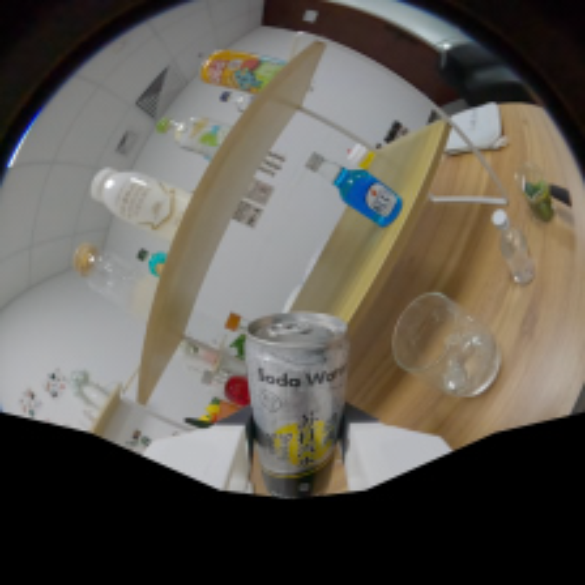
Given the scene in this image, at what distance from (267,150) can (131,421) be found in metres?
1.172

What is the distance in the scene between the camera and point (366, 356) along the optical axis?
39.7cm

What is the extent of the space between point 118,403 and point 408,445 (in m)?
1.224

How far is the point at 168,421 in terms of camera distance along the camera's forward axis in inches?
8.59

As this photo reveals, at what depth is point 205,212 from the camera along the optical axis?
0.181 metres

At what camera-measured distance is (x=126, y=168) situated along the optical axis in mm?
1481

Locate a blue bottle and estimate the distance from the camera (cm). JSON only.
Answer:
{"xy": [369, 197], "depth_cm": 18.6}

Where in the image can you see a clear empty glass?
[445,343]

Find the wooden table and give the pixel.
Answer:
(536, 249)

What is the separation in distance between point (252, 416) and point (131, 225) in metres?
2.371

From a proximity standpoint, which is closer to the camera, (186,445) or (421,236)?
(186,445)

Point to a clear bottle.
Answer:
[513, 249]

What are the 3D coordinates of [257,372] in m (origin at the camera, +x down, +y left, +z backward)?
(0.033, 0.015, -0.091)

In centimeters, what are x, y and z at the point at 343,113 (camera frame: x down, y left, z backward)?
(-172.6, -48.4, -161.6)

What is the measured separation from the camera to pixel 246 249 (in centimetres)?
196.3

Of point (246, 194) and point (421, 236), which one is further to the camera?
point (246, 194)

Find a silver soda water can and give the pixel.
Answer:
(299, 398)

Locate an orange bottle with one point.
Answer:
(241, 69)

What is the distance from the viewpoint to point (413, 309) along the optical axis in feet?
0.549

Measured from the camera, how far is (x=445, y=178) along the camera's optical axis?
1.149 ft

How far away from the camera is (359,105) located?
1.584 m

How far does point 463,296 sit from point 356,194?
0.677 ft

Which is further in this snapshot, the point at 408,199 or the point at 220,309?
the point at 220,309
